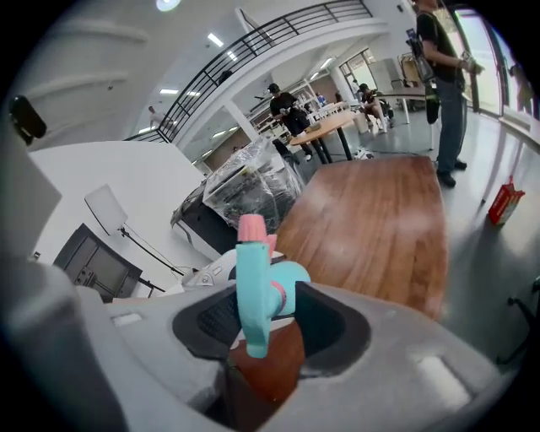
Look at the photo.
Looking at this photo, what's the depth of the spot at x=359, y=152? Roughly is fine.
About 179 centimetres.
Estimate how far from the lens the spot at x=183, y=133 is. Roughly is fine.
About 286 centimetres.
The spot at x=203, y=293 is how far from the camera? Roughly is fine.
About 7 centimetres.
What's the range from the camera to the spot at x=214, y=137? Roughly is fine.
About 390 centimetres.
